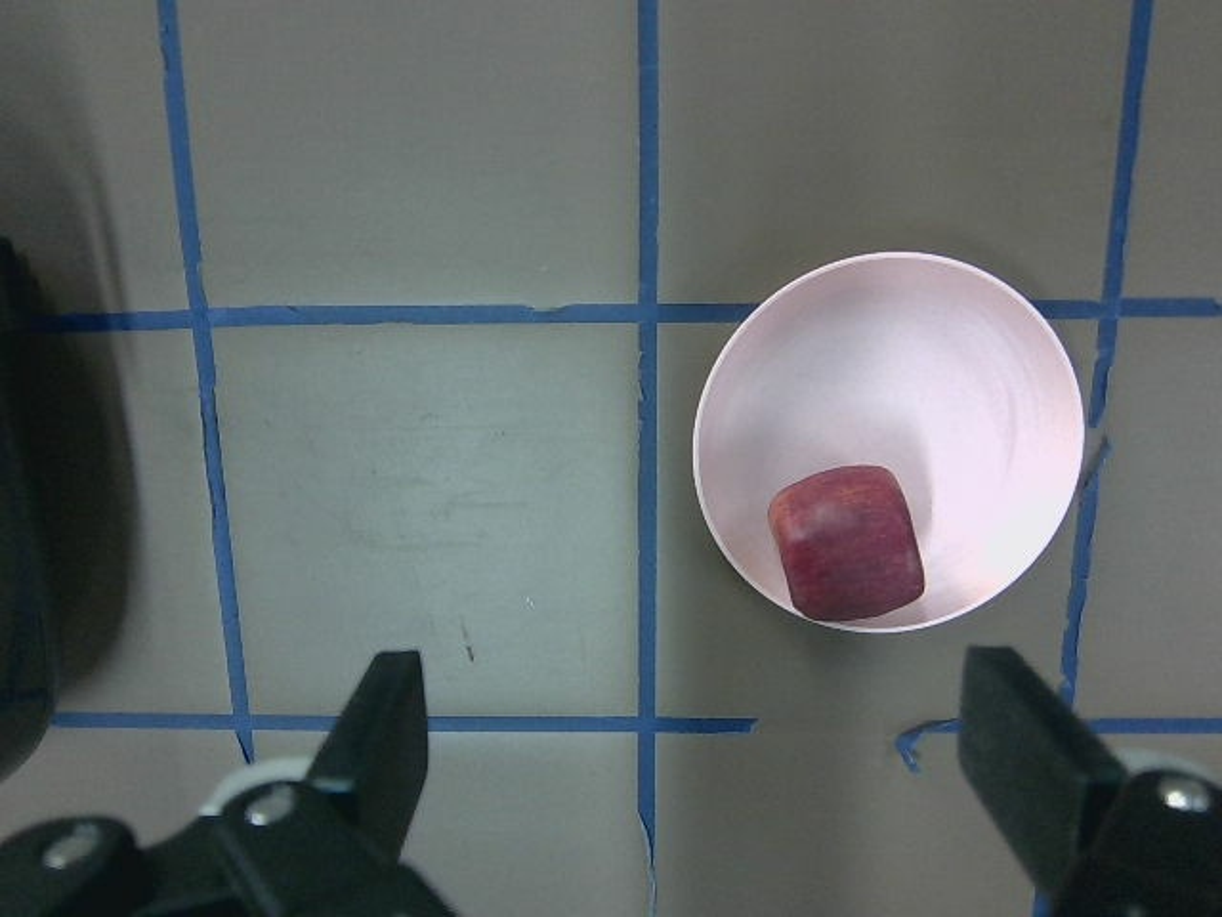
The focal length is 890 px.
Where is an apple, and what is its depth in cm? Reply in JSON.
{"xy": [842, 524], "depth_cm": 41.2}
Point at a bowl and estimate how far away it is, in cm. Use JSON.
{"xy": [902, 362], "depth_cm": 46.6}
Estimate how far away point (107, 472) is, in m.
0.491
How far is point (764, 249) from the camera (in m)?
0.459
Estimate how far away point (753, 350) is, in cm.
45.4
